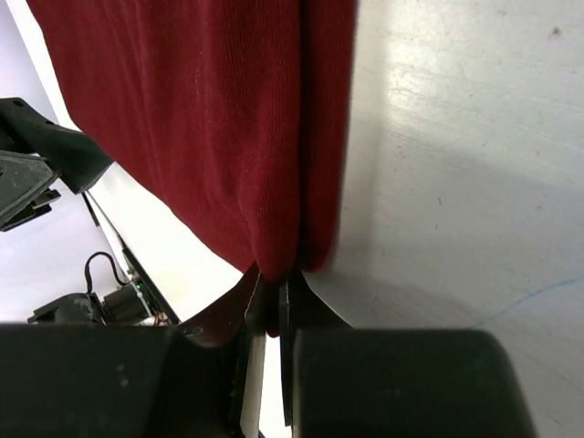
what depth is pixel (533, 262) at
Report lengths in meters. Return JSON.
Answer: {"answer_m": 0.070}
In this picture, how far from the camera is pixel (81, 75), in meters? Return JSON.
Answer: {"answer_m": 0.220}
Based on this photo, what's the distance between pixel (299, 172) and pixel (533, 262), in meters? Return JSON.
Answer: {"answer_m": 0.066}
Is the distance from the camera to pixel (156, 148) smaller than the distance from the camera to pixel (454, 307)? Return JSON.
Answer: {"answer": false}
